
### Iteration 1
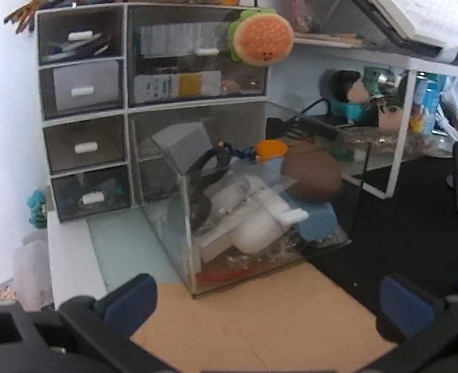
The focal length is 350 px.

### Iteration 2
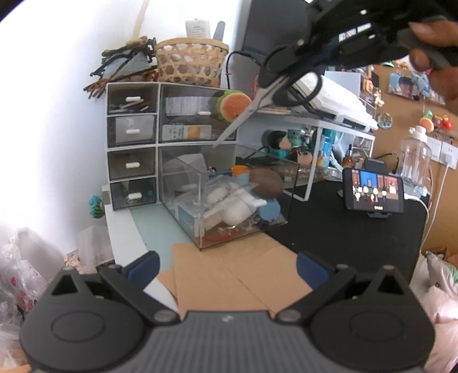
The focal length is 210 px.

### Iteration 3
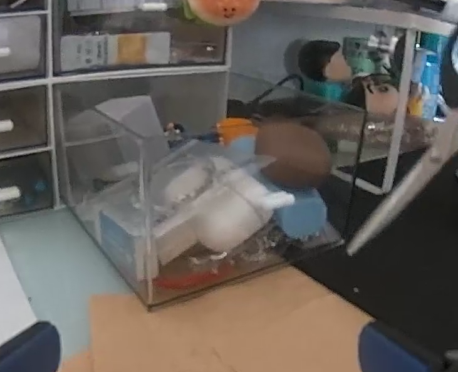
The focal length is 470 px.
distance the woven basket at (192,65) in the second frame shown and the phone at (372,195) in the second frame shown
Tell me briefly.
Roughly 37.3cm in a straight line.
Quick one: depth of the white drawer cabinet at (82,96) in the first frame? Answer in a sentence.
Its depth is about 26.4cm.
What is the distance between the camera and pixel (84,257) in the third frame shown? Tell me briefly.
26.2cm or so.
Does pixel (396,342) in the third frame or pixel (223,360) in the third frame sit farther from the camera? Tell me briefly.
Pixel (223,360) in the third frame.
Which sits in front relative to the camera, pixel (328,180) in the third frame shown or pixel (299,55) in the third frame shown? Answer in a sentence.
It's pixel (328,180) in the third frame shown.
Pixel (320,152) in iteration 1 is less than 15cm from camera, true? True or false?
False.
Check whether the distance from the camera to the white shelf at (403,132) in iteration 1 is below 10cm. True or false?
False.
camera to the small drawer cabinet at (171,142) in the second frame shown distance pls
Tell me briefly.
Depth: 30.5cm.
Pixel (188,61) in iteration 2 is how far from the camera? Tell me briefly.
Roughly 25.7cm.
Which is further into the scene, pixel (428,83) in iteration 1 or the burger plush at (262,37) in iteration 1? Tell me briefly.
Pixel (428,83) in iteration 1, by depth.
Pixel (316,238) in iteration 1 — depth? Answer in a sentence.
I'd say 25.2cm.
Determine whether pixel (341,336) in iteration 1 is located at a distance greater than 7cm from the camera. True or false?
True.
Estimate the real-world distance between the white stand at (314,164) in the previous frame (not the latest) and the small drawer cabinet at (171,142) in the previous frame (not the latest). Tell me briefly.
~24.0cm
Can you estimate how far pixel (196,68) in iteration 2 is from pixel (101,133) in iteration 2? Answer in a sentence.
I'd say 23.5cm.
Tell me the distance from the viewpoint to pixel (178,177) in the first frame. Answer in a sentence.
Pixel (178,177) in the first frame sits about 18.4cm away.
